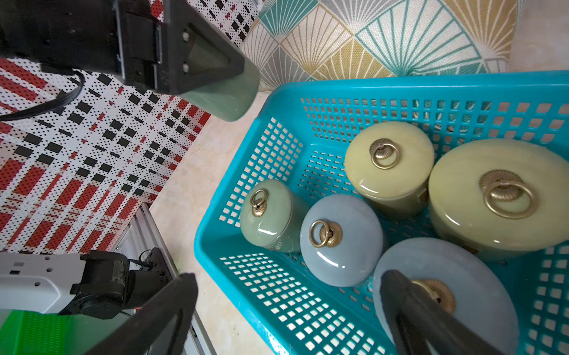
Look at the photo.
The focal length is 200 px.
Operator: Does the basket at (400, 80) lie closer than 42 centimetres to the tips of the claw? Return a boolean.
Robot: True
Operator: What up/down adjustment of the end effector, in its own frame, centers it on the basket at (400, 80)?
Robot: Up 7.8 centimetres.
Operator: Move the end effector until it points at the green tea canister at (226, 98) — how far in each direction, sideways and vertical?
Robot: Left 6.2 centimetres, up 6.2 centimetres.
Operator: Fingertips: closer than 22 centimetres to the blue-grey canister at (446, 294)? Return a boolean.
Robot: True
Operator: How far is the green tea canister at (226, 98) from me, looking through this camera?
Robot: 20.4 centimetres.
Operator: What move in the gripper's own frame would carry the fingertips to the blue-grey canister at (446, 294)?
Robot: Right 10.2 centimetres, down 3.3 centimetres, forward 2.0 centimetres.
